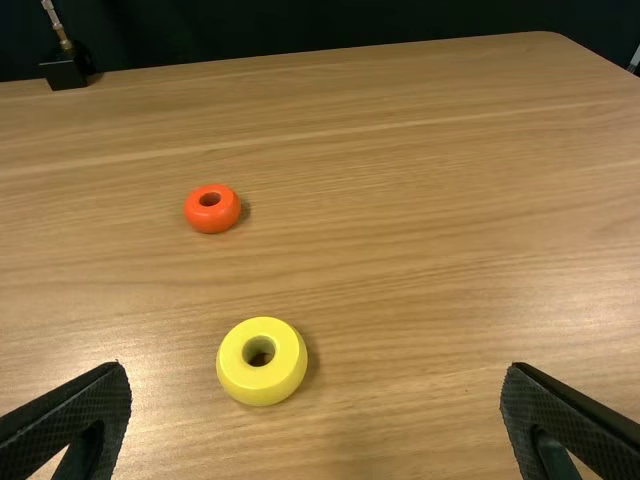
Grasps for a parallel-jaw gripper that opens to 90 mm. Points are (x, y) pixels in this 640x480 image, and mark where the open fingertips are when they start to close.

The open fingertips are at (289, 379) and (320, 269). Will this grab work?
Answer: No

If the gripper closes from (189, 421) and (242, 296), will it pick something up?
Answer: No

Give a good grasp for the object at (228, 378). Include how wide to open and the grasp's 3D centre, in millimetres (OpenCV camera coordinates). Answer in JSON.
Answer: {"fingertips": [[201, 389], [324, 349]], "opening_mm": 71, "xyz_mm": [-27, 71, 216]}

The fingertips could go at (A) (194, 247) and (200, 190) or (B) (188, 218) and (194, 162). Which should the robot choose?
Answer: A

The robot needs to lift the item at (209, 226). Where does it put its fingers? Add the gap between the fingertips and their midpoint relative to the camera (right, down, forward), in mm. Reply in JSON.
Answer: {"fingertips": [[173, 225], [253, 204]], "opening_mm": 65, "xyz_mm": [-79, -22, 310]}

